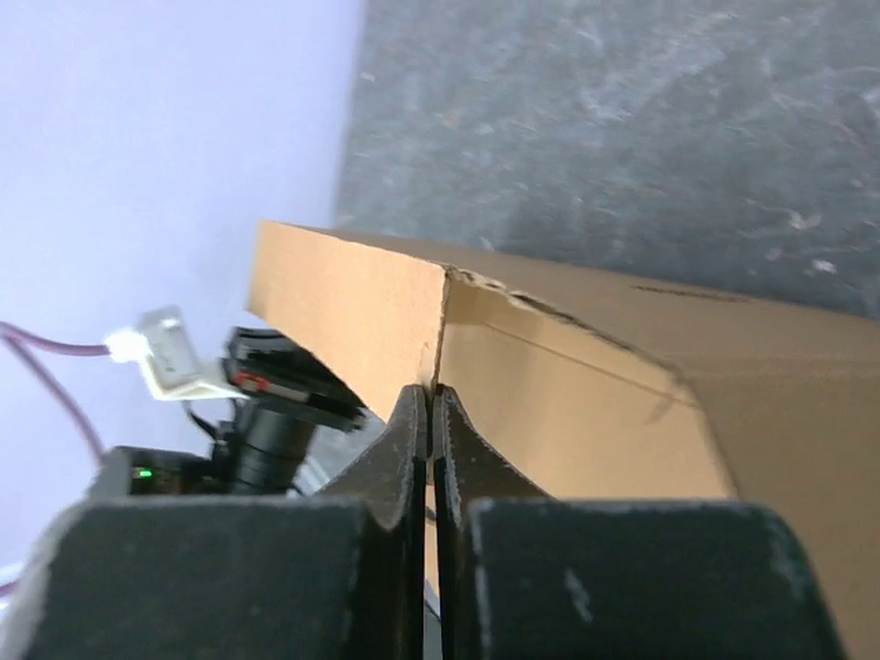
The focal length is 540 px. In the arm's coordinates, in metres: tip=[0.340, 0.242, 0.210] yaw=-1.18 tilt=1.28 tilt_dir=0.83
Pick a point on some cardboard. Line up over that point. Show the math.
Cardboard: pixel (619, 385)
Where the gripper would land: (429, 396)
Offset right in the picture: about -0.077 m (measured in the arm's xy plane; from this camera angle, the point appears right of the landing spot)
Offset up in the picture: about 0.013 m
Picture right, in the arm's axes = (cos(yaw), sin(yaw)) = (cos(-1.18), sin(-1.18)) = (0.381, -0.925)
Picture up, in the arm's axes = (-sin(yaw), cos(yaw)) = (0.925, 0.381)
Move = offset right * picture right + offset up * picture up = -0.077 * (0.381, -0.925) + 0.013 * (0.925, 0.381) = (-0.017, 0.076) m
Target = tip + move = (0.340, 0.242) + (-0.017, 0.076) = (0.323, 0.318) m
Distance to move = sqrt((-0.017)^2 + 0.076^2) = 0.078 m
Lined up already (within 0.02 m)? 0.078 >= 0.02, so no
